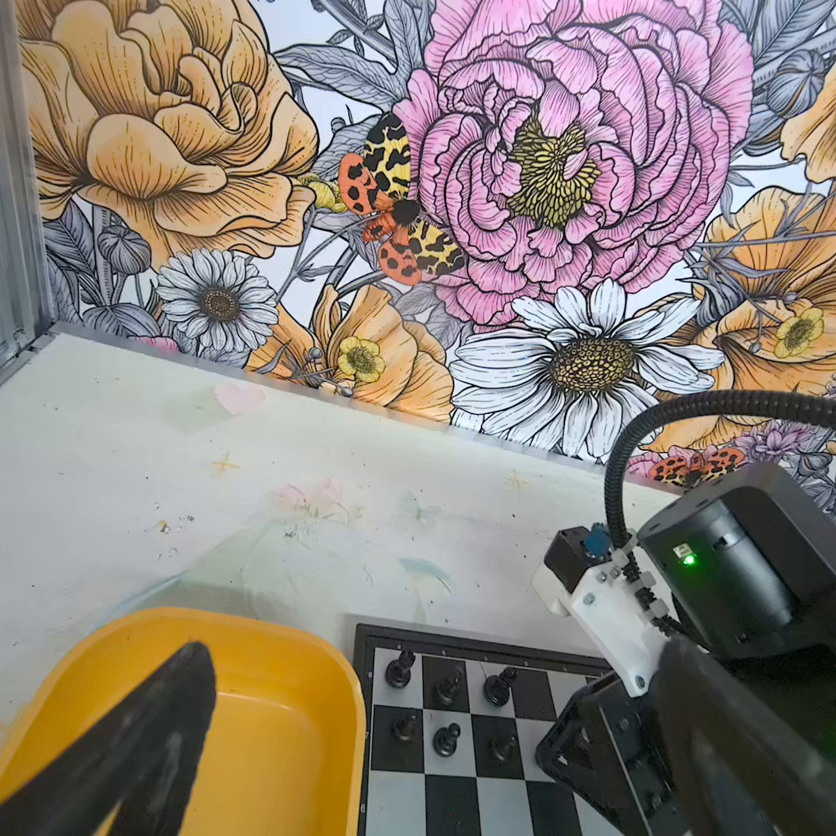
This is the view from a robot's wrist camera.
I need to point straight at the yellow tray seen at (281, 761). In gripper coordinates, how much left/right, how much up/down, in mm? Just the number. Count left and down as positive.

(+94, +224)

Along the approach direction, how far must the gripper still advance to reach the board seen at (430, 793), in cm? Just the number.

9.7

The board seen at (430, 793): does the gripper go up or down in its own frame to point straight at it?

down

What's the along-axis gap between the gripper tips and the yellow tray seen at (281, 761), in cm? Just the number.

10.4

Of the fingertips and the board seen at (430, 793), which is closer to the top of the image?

the fingertips

